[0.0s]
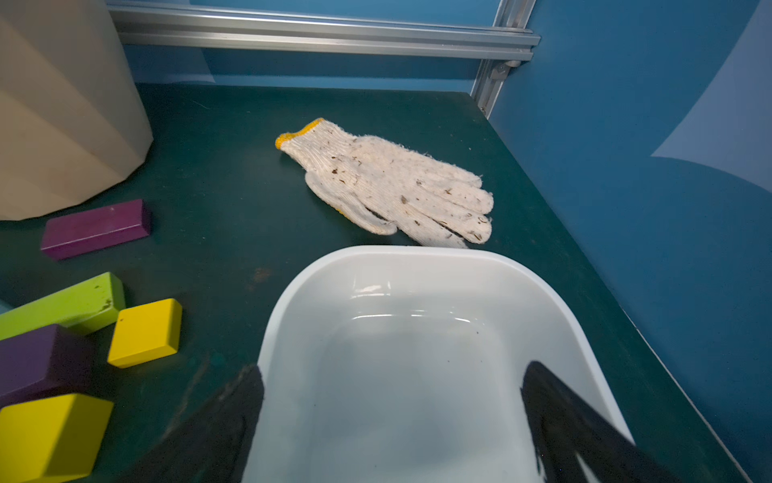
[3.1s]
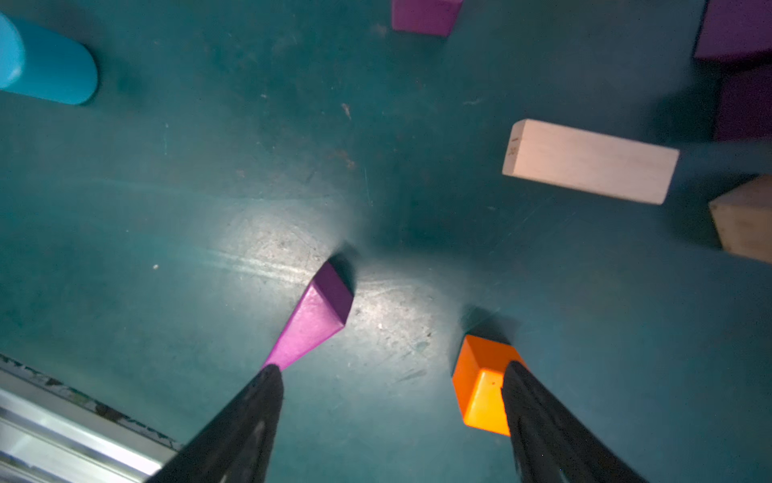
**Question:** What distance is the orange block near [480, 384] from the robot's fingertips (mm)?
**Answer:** 60 mm

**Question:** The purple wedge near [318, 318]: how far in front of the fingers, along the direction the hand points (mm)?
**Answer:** 33 mm

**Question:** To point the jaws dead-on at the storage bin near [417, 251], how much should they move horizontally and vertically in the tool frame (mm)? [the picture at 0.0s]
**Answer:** 18 mm right, 0 mm up

